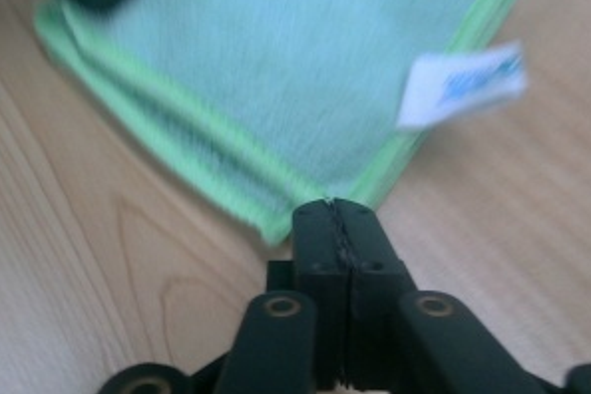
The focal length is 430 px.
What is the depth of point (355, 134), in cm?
11.3
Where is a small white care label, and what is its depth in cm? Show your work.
Location: (460, 82)
Endpoints: (452, 55), (463, 111)
Apparent size = sqrt((463 - 452)^2 + (111 - 55)^2) = 57 px
True size ≈ 1.3 cm
Depth = focal length * true size / apparent size = 430 * 1.3 / 57 = 9.8 cm
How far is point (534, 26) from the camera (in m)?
0.15
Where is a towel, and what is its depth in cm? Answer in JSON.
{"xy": [243, 66], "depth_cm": 12.4}
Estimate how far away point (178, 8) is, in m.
0.13
